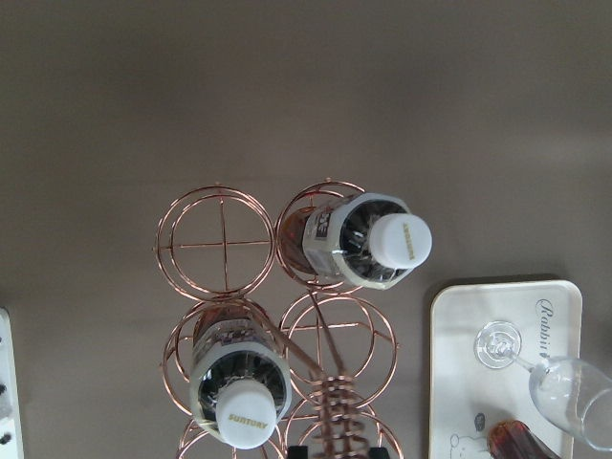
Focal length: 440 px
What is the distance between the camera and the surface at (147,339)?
49.1 cm.
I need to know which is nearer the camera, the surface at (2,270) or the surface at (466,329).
The surface at (2,270).
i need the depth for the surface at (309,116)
50.4 cm.
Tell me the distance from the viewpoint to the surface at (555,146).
55.2 cm.
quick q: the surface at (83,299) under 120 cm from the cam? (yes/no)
Yes.
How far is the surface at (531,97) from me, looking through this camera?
54.3 cm.
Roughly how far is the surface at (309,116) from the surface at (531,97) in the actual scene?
27.6 cm.
